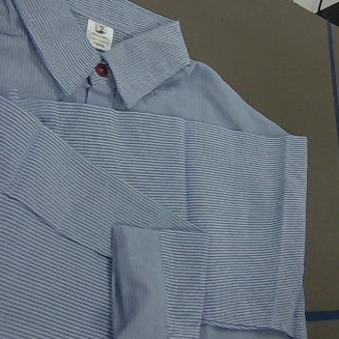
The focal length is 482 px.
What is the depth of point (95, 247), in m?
0.381
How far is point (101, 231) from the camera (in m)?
0.389
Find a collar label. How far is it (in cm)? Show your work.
Pixel: (97, 37)
Edge pixels: (86, 32), (112, 40)
Size in the image = √((112 - 86)² + (40 - 32)²) = 27 px
Physical size ≈ 2.4 cm
Distance from the camera = focal length × physical size / size in the image = 482 × 2.4 / 27 = 42.8 cm
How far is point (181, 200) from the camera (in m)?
0.448
